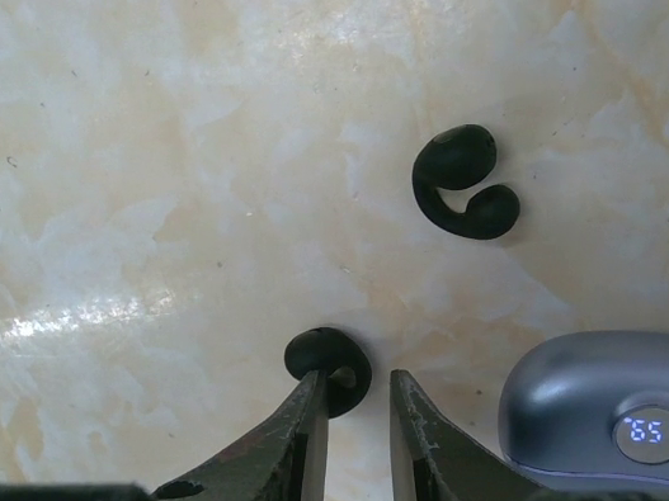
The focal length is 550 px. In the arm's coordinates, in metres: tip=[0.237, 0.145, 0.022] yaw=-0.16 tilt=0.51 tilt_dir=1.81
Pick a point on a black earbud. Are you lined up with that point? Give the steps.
Black earbud: at (457, 157)
Spot straight below the gripper: (363, 373)
Error right in the image ≈ 0.023 m
Error up in the image ≈ 0.061 m
Image right, in the arm's axes = (cos(yaw), sin(yaw)) = (cos(-0.16), sin(-0.16)) = (0.987, -0.159)
Image up, in the arm's axes = (-sin(yaw), cos(yaw)) = (0.159, 0.987)
Move = error right * image right + error up * image up = 0.023 * (0.987, -0.159) + 0.061 * (0.159, 0.987) = (0.032, 0.057) m
Goal = tip + move = (0.237, 0.145) + (0.032, 0.057) = (0.269, 0.202) m
Distance to move = sqrt(0.032^2 + 0.057^2) = 0.065 m
Lined up (within 0.02 m)? 0.065 >= 0.02, so no
